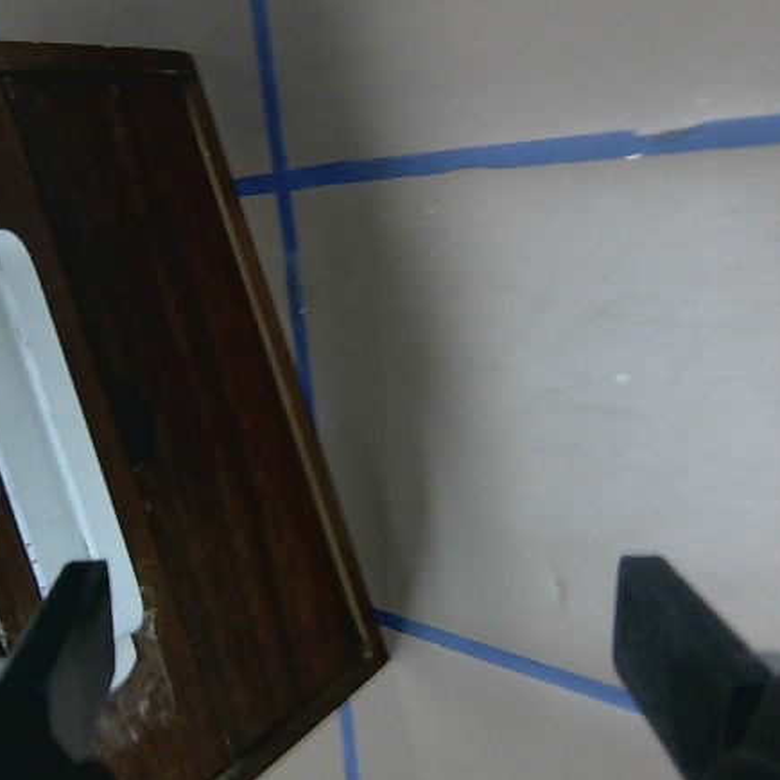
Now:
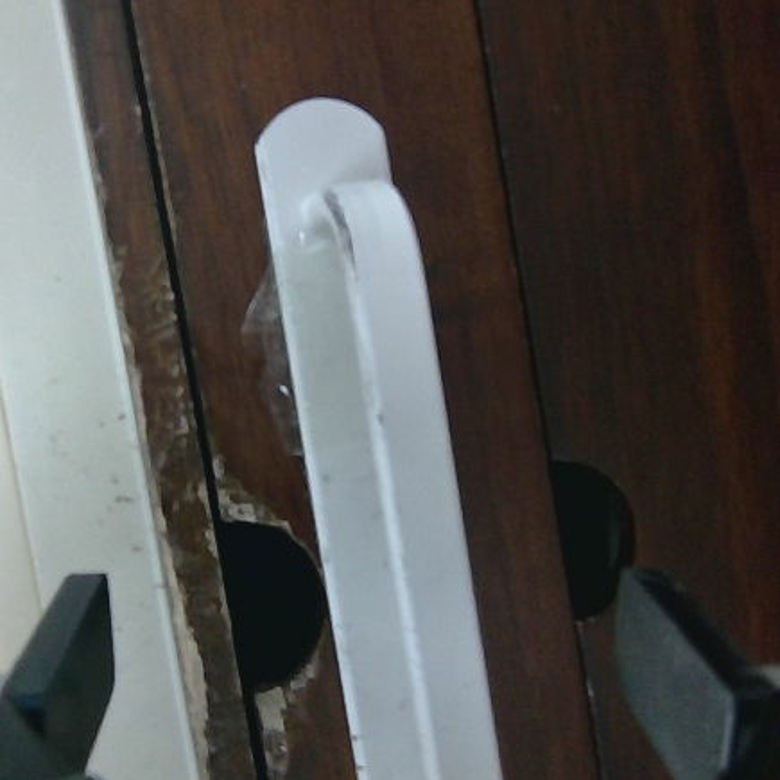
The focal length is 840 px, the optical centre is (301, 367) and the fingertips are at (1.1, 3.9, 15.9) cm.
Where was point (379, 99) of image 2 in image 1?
out of view
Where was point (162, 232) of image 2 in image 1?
out of view
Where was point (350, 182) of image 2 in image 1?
out of view
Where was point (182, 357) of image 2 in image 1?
out of view
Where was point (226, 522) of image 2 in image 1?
out of view
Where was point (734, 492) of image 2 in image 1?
[198, 390]
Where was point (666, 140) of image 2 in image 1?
[132, 213]
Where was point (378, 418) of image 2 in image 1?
[25, 345]
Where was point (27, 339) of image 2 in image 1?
out of view
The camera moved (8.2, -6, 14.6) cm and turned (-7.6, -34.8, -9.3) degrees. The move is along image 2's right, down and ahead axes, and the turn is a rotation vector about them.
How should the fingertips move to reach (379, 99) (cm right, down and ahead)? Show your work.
Same point in image 1: out of view, so can't triangulate
Depth ≈ 19.2 cm
Right of the camera = (x − centre x) × depth ÷ focal length = (379 − 301) × 19.2 ÷ 840 = 1.8 cm
Down from the camera = (y − centre y) × depth ÷ focal length = (99 − 367) × 19.2 ÷ 840 = -6.1 cm
Offset = (right, down, depth) − fingertips = (1.8, -6.1, 19.2) − (1.1, 3.9, 15.9) = (0.7, -10.0, 3.3) cm
Would the fingertips close on that exact spot? no
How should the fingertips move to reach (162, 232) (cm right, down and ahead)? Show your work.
Same point in image 1: out of view, so can't triangulate
Depth ≈ 18.6 cm
Right of the camera = (x − centre x) × depth ÷ focal length = (162 − 301) × 18.6 ÷ 840 = -3.1 cm
Down from the camera = (y − centre y) × depth ÷ focal length = (232 − 367) × 18.6 ÷ 840 = -3.0 cm
Offset = (right, down, depth) − fingertips = (-3.1, -3.0, 18.6) − (1.1, 3.9, 15.9) = (-4.2, -6.9, 2.7) cm
Would the fingertips close on that exact spot? no
